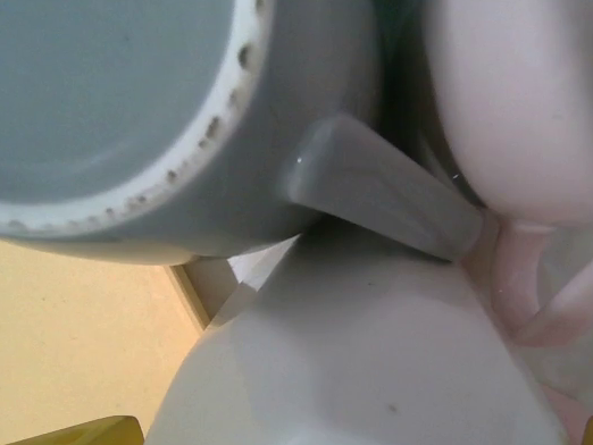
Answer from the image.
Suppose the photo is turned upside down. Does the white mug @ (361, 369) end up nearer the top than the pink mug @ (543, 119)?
yes

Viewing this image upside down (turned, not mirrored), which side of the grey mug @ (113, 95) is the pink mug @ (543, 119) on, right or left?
left

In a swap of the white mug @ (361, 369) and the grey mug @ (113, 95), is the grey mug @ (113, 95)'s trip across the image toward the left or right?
right

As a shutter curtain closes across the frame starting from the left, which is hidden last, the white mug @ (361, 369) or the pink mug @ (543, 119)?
the pink mug

